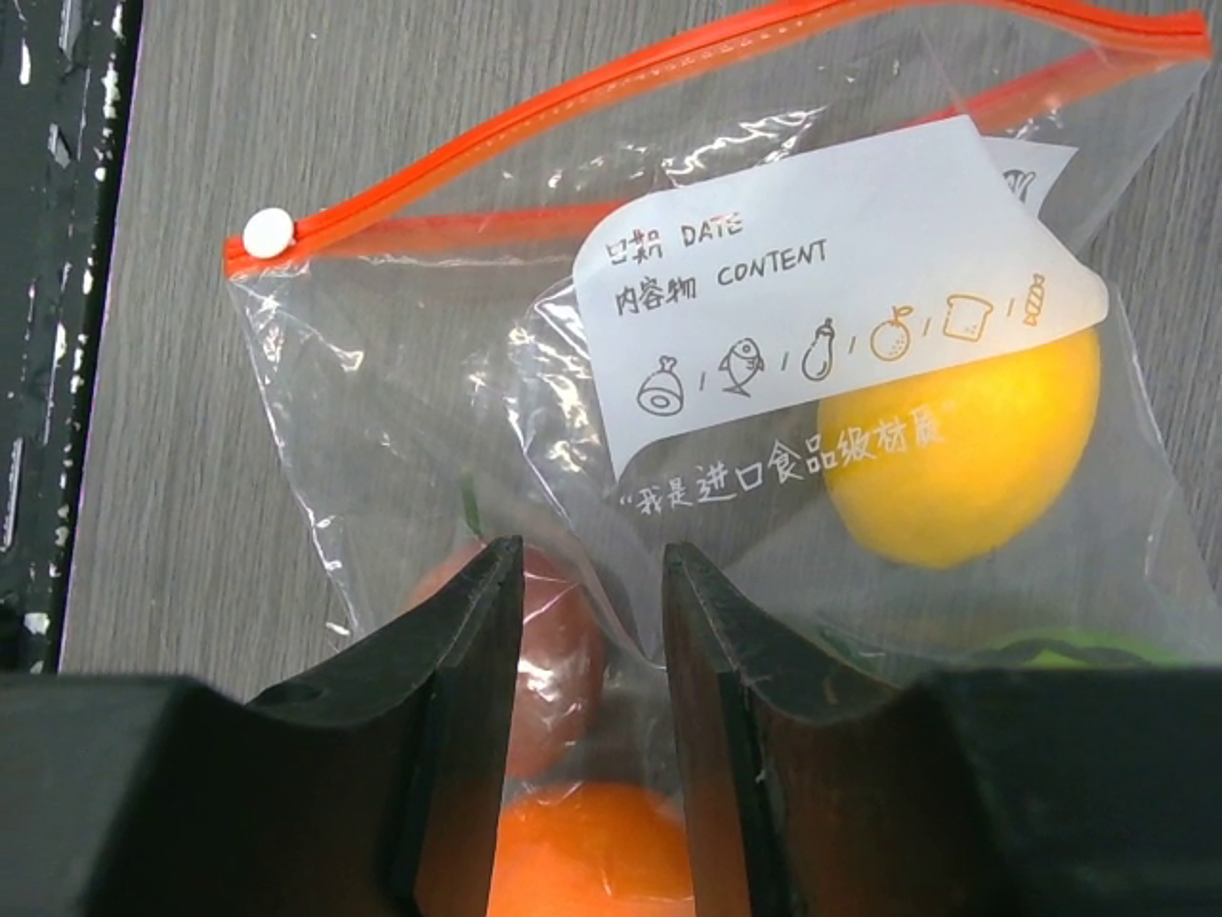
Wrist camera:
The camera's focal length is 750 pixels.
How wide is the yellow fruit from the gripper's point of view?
Best guess: 65 millimeters.
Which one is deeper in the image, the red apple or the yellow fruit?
I think the red apple.
